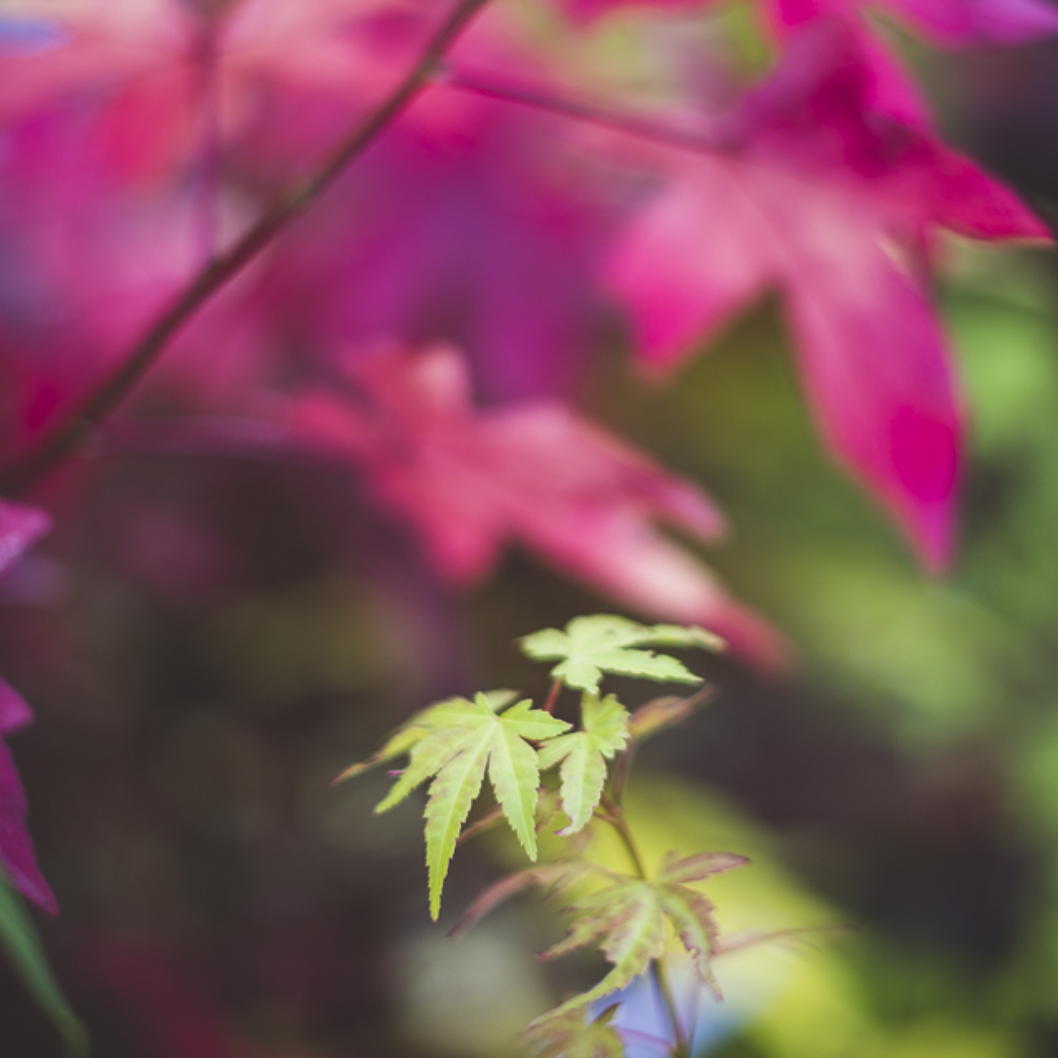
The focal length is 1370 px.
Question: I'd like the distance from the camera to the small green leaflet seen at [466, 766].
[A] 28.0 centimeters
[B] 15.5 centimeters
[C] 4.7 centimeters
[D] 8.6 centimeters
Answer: [B]

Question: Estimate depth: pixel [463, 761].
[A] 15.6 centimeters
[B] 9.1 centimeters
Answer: [A]

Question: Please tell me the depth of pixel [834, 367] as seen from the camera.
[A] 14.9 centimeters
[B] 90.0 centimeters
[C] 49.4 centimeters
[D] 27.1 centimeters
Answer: [D]

